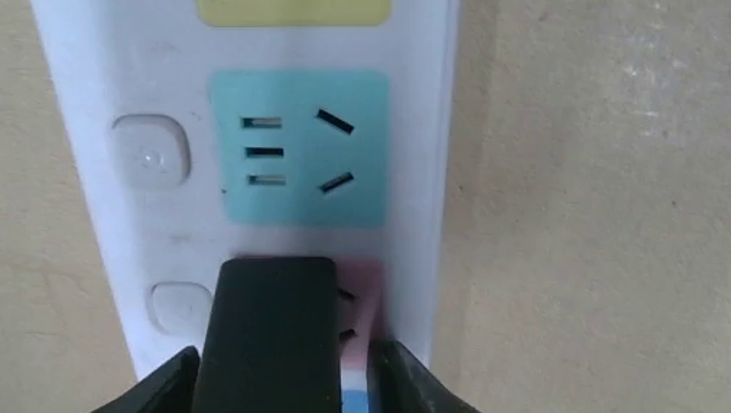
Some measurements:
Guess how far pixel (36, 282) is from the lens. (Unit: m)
about 0.185 m
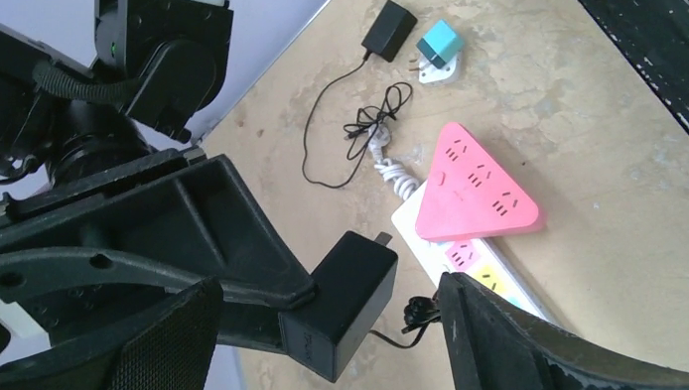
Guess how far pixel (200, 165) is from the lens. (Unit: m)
about 0.189 m
